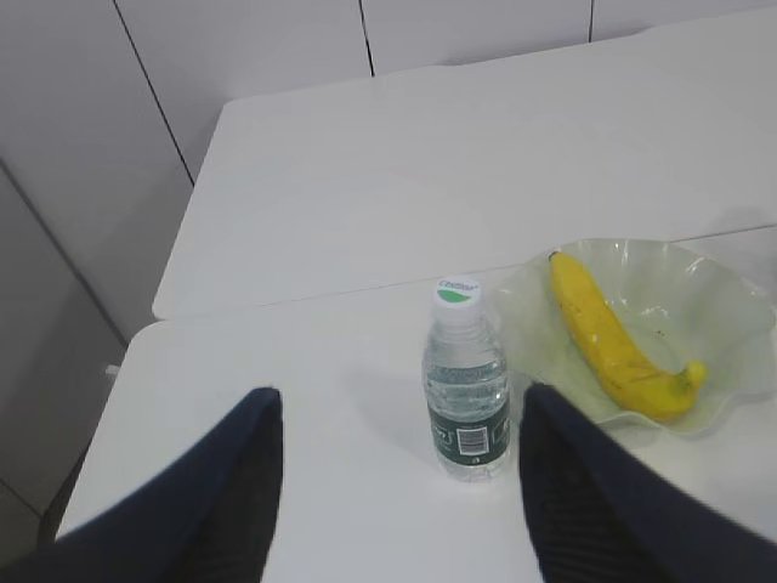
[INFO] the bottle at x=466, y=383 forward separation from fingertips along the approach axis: 9 inches
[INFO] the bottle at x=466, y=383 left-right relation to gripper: right
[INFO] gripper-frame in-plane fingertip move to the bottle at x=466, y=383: 2 inches right and 5 inches down
